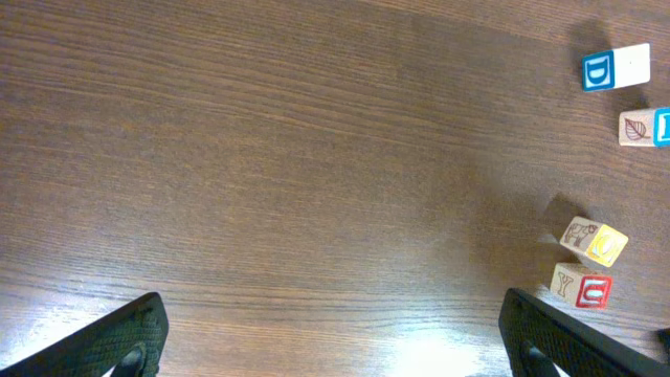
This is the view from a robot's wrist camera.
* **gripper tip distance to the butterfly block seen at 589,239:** 295 mm
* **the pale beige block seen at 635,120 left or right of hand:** right
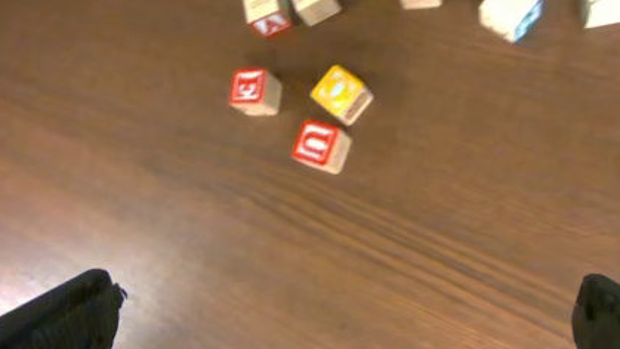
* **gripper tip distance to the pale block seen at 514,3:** 296 mm
